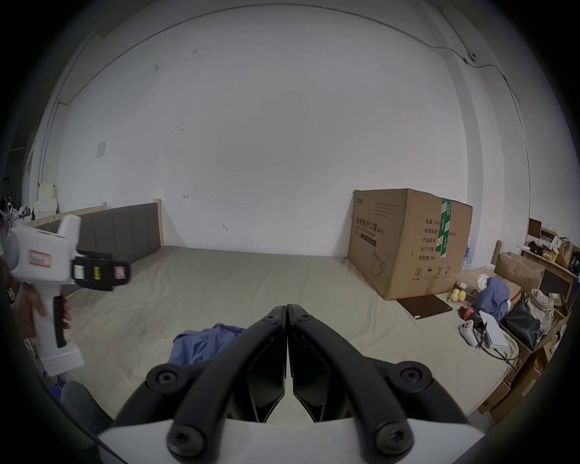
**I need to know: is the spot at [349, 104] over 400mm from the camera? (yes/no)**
yes

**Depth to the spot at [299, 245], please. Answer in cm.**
124cm

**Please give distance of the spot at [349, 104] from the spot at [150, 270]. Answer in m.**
1.72m

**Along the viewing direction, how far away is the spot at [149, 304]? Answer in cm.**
49cm

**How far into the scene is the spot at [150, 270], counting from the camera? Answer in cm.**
75cm

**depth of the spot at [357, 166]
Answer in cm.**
112cm

